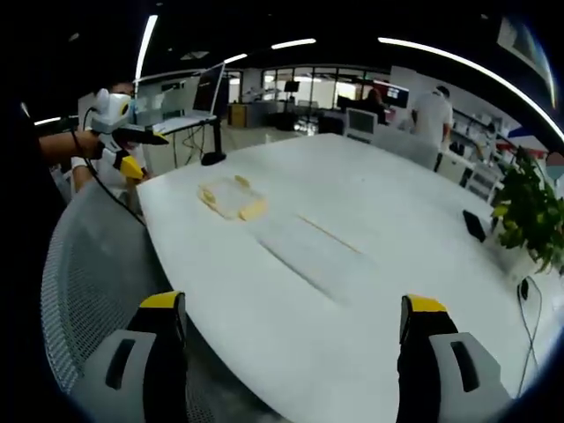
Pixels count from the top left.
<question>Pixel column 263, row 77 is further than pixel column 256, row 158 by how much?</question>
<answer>~4.058 m.</answer>
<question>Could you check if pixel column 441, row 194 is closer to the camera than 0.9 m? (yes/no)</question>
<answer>Yes.</answer>
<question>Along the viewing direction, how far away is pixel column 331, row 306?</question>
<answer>~0.229 m.</answer>
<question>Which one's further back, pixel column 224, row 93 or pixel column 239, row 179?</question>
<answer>Pixel column 224, row 93.</answer>
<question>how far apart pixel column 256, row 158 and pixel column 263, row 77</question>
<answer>~5.854 m.</answer>
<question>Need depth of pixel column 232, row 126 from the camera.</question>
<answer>~4.796 m.</answer>
